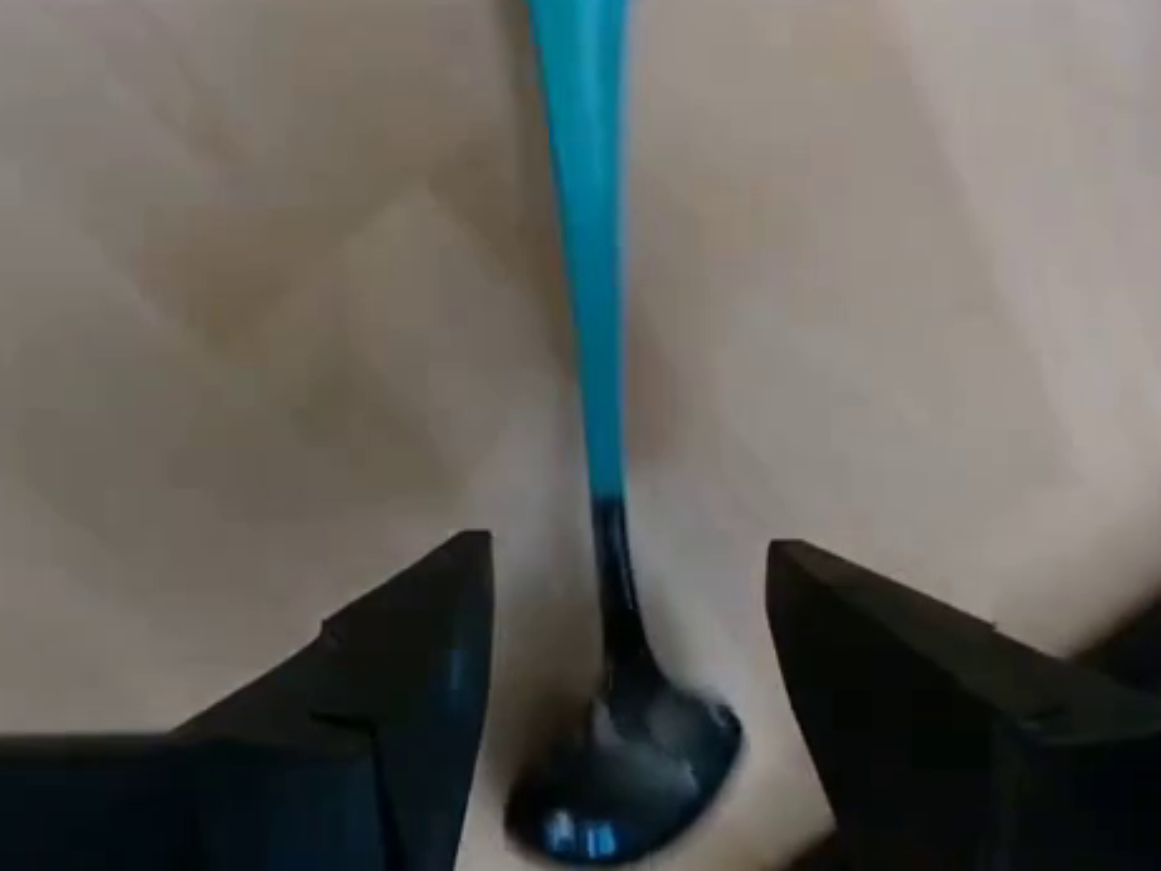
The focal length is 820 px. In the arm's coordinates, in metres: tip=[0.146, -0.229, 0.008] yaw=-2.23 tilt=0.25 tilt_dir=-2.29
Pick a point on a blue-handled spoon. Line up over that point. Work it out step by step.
Blue-handled spoon: pixel (590, 419)
Spot straight below the gripper: (606, 520)
Offset right in the picture ≈ -0.004 m
Offset up in the picture ≈ 0.017 m
Picture right, in the arm's axes = (cos(yaw), sin(yaw)) = (cos(-2.23), sin(-2.23)) = (-0.612, -0.790)
Picture up, in the arm's axes = (-sin(yaw), cos(yaw)) = (0.790, -0.612)
Move = offset right · picture right + offset up · picture up = -0.004 · (-0.612, -0.790) + 0.017 · (0.790, -0.612) = (0.016, -0.007) m
New position = tip + move = (0.146, -0.229) + (0.016, -0.007) = (0.162, -0.236) m
Distance to move = √(0.016² + (-0.007)²) = 0.017 m
Lined up already (within 0.02 m)? 0.017 < 0.02, so yes
